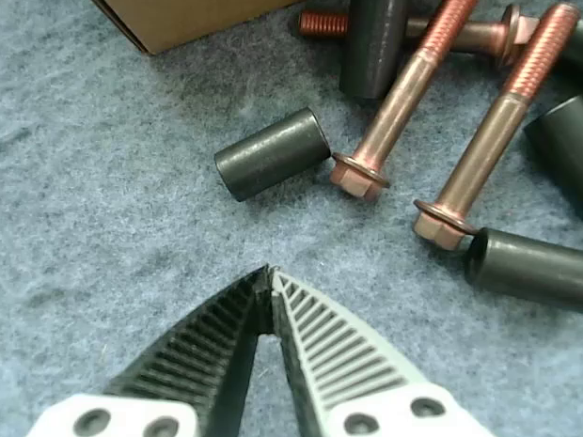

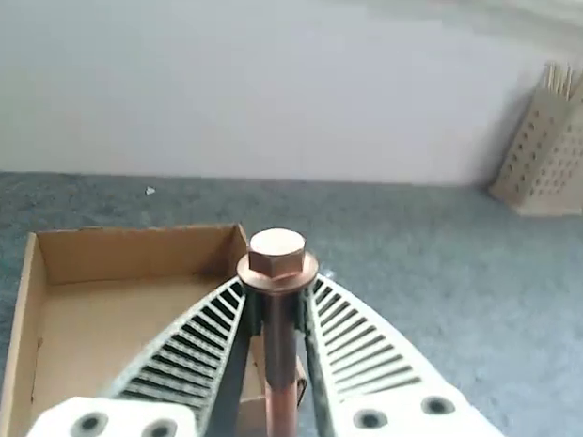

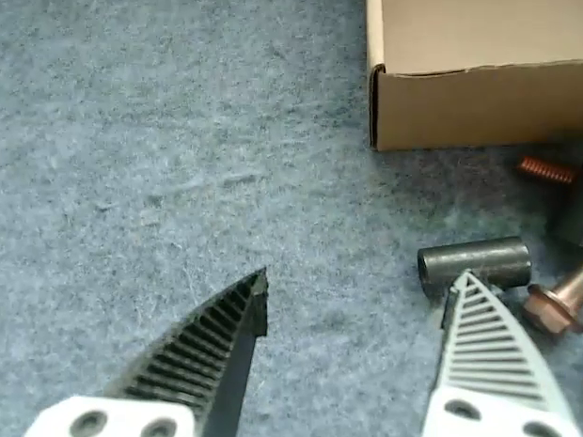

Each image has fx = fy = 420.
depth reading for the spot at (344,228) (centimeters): 17
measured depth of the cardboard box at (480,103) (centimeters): 14
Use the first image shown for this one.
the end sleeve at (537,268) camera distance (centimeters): 12
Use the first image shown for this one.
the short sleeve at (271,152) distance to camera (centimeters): 13
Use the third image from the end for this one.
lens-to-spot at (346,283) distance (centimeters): 14
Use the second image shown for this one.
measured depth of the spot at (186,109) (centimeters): 44
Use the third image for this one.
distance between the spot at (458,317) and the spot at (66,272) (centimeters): 16
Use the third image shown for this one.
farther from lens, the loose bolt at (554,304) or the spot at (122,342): spot at (122,342)
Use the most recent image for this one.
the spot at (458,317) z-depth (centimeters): 10
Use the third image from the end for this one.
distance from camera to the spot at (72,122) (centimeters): 16
